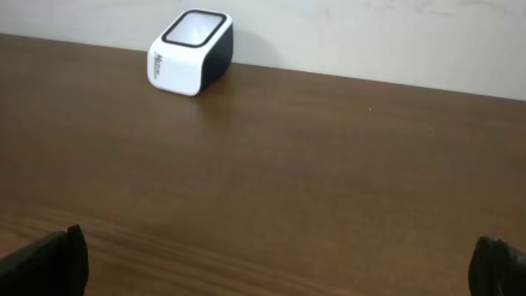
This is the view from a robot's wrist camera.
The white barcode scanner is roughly 115 mm across.
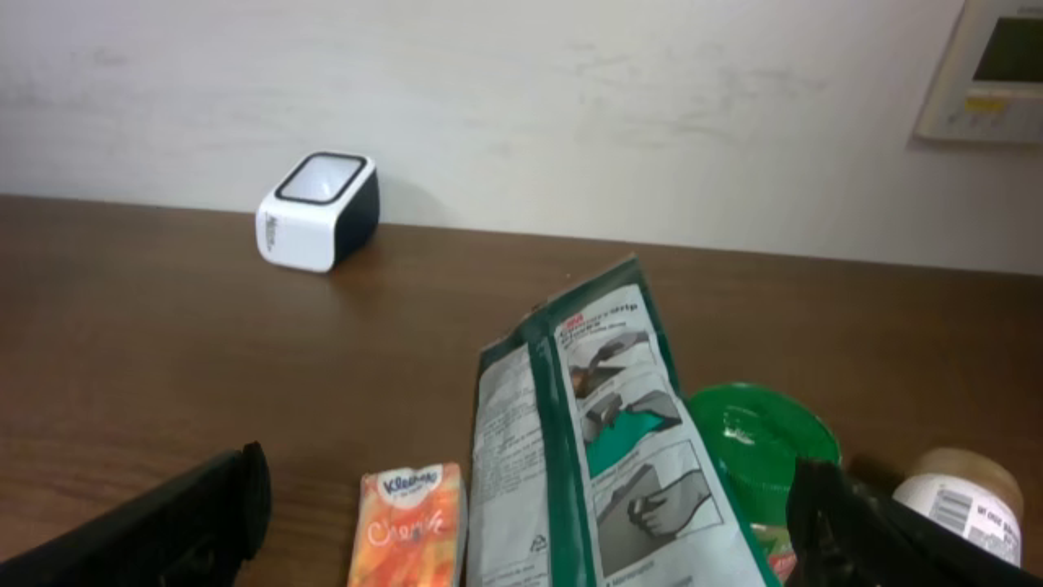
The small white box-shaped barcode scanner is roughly 122 mm across.
